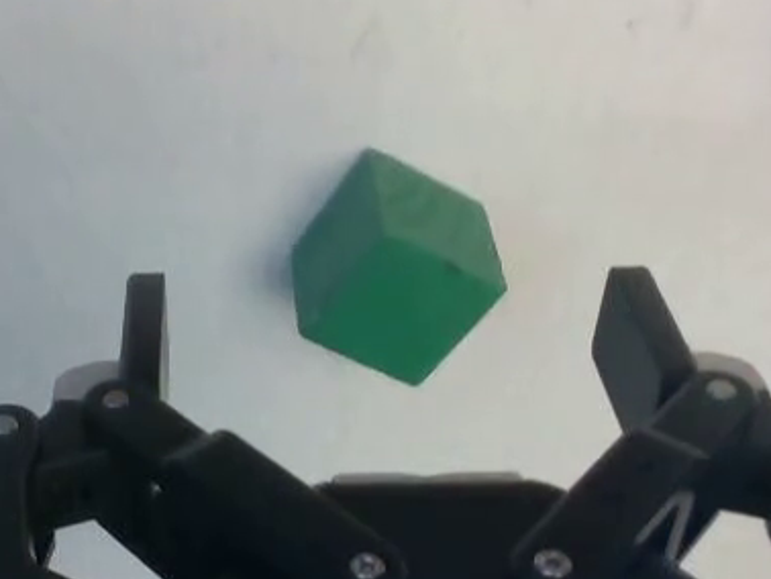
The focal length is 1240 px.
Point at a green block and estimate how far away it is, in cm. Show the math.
Position in the image: (396, 268)
Opposite edges: (354, 357), (442, 186)
Span in pixels = sqrt((442 - 354)^2 + (357 - 186)^2) = 192 px
Actual span ≈ 6.5 cm
Distance from the camera = focal length * actual span / span in pixels = 1240 * 6.5 / 192 = 42.0 cm
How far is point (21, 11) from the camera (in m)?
0.388
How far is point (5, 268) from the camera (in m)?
0.458
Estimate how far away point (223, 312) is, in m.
0.470
